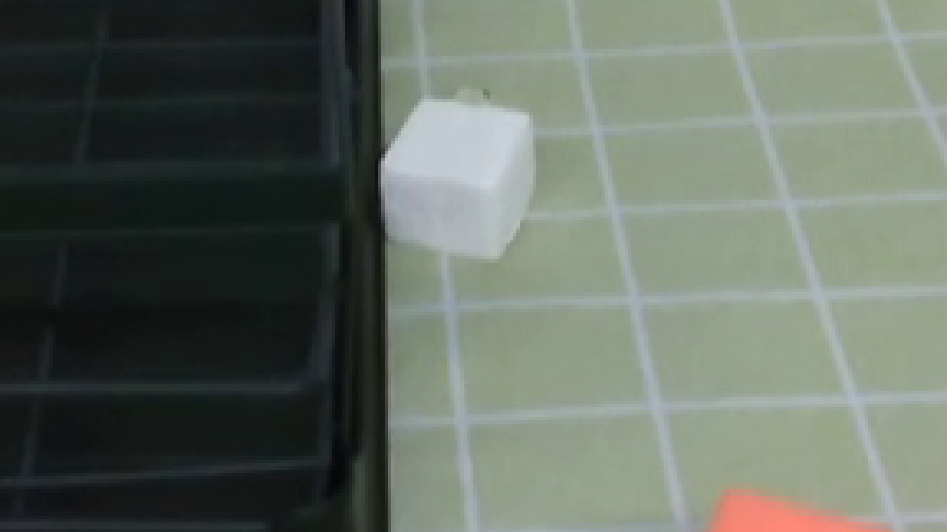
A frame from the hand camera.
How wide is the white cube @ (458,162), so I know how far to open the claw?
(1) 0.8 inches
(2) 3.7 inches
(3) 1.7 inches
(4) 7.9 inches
(3) 1.7 inches
